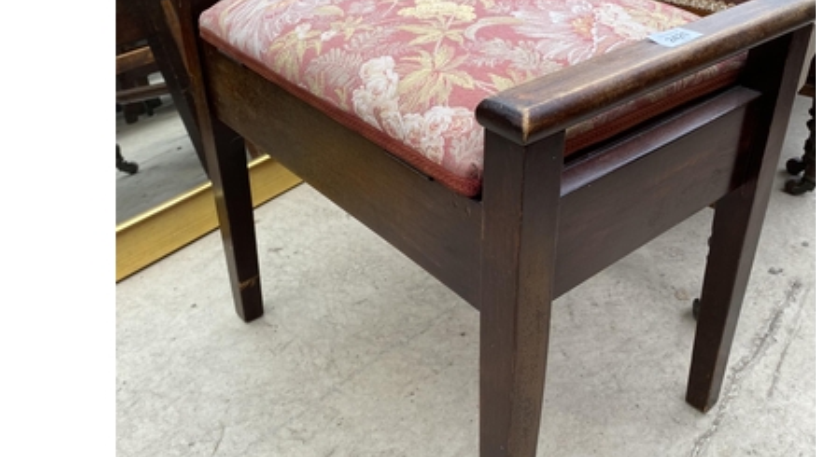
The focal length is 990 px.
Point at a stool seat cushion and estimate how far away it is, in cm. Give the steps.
Location: (439, 47)
Endpoints: (204, 36), (738, 62)
Size in pixels = sqrt((738 - 204)^2 + (62 - 36)^2) = 535 px
True size: about 53.7 cm
Distance from the camera = focal length * true size / size in pixels = 990 * 53.7 / 535 = 99.4 cm
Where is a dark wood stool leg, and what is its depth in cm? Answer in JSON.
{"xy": [514, 342], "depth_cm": 87.2}
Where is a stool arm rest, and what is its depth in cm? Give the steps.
Location: (637, 68)
Endpoints: (480, 124), (813, 0)
Size in pixels = sqrt((813 - 480)^2 + (124 - 0)^2) = 355 px
True size: about 28.7 cm
Distance from the camera = focal length * true size / size in pixels = 990 * 28.7 / 355 = 80.0 cm
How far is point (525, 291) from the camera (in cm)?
84.6
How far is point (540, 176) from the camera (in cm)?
79.9
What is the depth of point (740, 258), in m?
1.15
